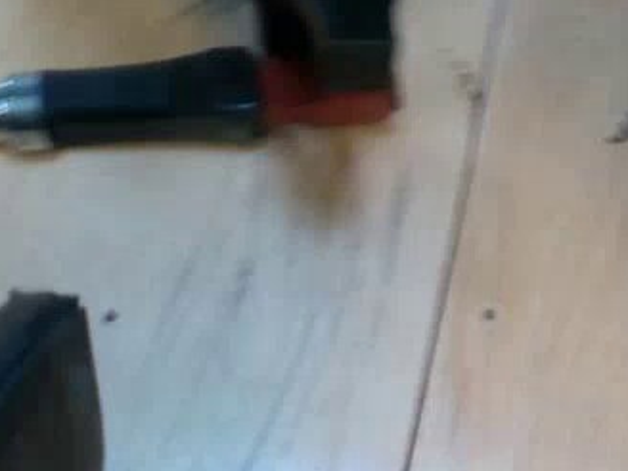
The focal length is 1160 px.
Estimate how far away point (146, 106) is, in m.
0.376
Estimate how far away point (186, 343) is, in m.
0.363
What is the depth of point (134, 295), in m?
0.369
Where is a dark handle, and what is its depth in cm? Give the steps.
Position in the image: (200, 96)
Endpoints: (45, 110), (259, 92)
Size in pixels = √((259 - 45)² + (110 - 92)²) = 215 px
Real size ≈ 6.8 cm
Depth = focal length × real size / size in pixels = 1160 × 6.8 / 215 = 36.7 cm
